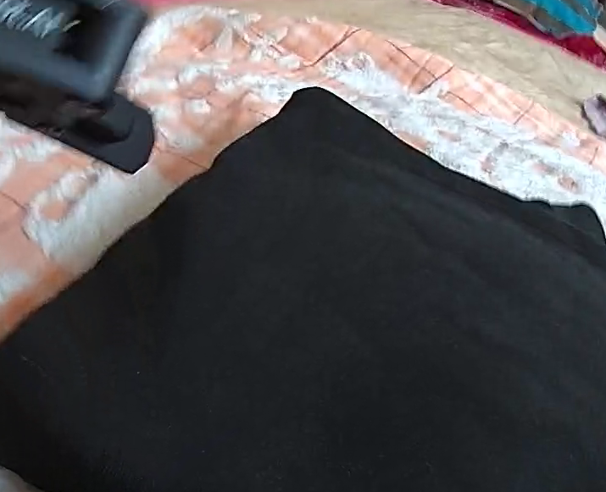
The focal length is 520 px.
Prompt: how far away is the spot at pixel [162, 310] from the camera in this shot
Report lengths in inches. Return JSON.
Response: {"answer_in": 5.2}

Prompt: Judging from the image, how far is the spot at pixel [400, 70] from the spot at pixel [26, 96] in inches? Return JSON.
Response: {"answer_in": 16.0}

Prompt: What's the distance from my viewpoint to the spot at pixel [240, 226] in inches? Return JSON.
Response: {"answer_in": 6.4}

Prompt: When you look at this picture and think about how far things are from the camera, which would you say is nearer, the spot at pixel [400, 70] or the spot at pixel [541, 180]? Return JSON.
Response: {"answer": "spot at pixel [541, 180]"}

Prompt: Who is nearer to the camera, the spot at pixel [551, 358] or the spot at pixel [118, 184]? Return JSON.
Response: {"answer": "spot at pixel [551, 358]"}

